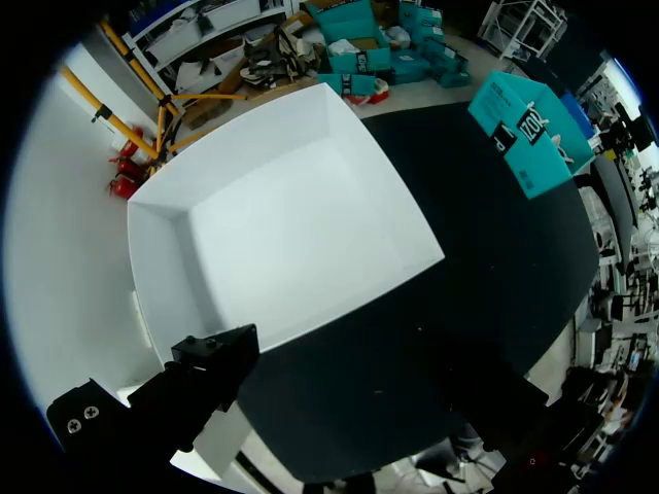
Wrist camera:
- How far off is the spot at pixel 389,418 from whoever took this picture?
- About 30.5 cm.
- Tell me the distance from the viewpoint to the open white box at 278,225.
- About 35.8 cm from the camera.
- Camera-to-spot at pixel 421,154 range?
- 38.0 cm or so.
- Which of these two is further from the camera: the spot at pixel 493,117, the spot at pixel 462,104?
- I think the spot at pixel 462,104.
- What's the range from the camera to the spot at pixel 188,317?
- It's 30.6 cm away.
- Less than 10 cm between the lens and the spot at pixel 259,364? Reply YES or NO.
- NO
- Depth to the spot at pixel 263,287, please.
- Maybe 34.4 cm.
